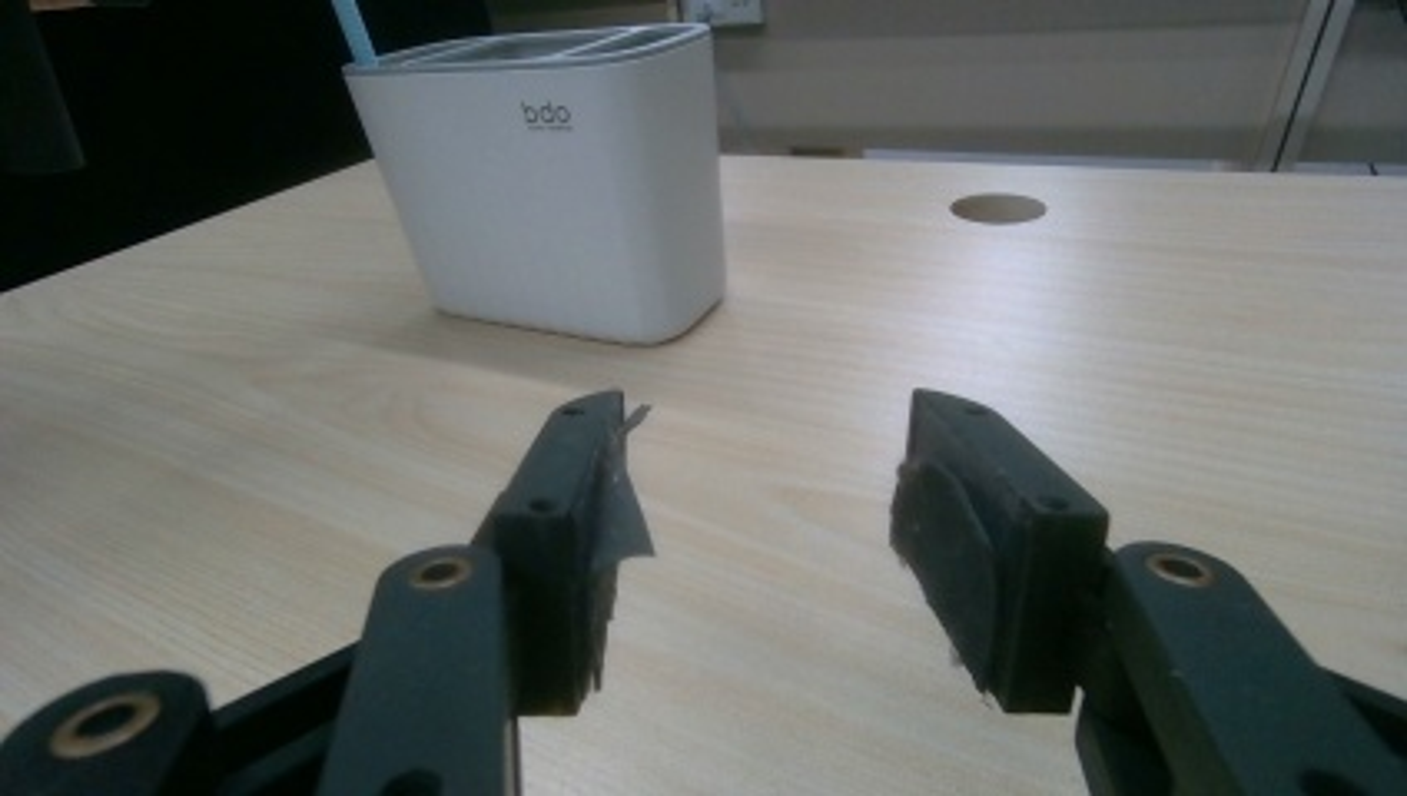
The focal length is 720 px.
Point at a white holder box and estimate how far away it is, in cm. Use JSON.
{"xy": [545, 131], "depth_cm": 25.5}
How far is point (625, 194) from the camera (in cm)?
25.9
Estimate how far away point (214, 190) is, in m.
0.858
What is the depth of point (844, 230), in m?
0.388
